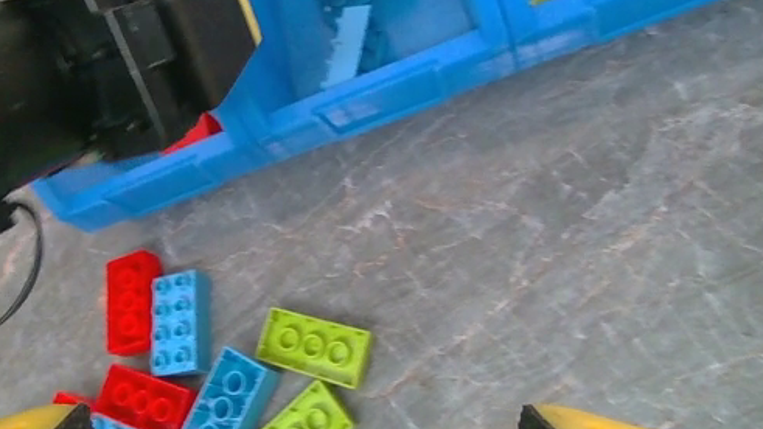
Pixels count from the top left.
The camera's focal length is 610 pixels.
Which would be the incorrect pick if the instruction was 'take the one on the right in this view', the red lego located at (131, 275) or the lime green brick located at (328, 350)?
=> The red lego.
If the picture were flipped upside down, would the red lego located at (131, 275) be below the lime green lego located at (314, 423)?
=> Yes.
Which way would a fan aimed from the red lego located at (131, 275) at the lime green brick located at (328, 350) push the air, right or left as seen by the camera?
=> Right.
A scanner reads this picture one horizontal line at a time, beginning with the bottom line. Which of the studded light blue brick located at (238, 389) or the red lego located at (131, 275) does it reach first?
=> The studded light blue brick.
